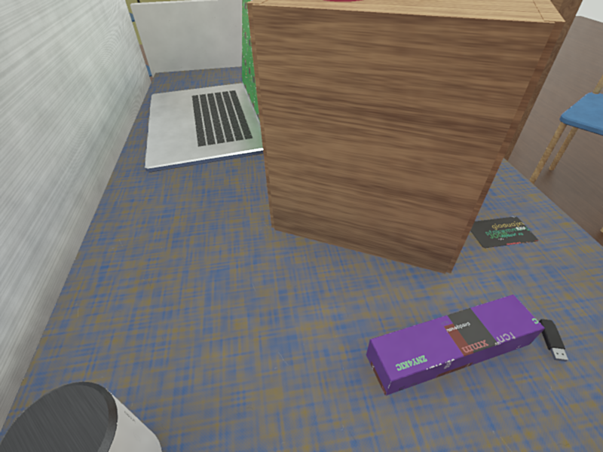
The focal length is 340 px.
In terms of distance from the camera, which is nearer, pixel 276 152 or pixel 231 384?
pixel 231 384

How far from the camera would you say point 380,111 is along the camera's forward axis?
0.34m

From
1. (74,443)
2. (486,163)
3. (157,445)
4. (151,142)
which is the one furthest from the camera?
(151,142)

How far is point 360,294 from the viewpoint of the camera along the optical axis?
0.43 m

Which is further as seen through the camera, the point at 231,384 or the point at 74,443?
the point at 231,384

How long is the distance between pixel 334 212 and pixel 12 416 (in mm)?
402

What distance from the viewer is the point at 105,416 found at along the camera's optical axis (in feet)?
0.75

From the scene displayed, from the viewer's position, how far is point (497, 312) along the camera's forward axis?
36.3 cm

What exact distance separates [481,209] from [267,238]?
1.123 feet

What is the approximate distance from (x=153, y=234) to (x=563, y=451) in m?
0.54

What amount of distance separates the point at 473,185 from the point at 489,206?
0.23m

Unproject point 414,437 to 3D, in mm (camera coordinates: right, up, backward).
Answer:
(105, -195, -311)

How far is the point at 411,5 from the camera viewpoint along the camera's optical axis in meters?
0.30

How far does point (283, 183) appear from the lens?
445 millimetres

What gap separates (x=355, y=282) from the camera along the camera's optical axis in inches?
17.30

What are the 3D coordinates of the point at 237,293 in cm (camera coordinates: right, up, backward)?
(-8.2, -8.6, -43.1)

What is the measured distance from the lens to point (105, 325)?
0.40 metres
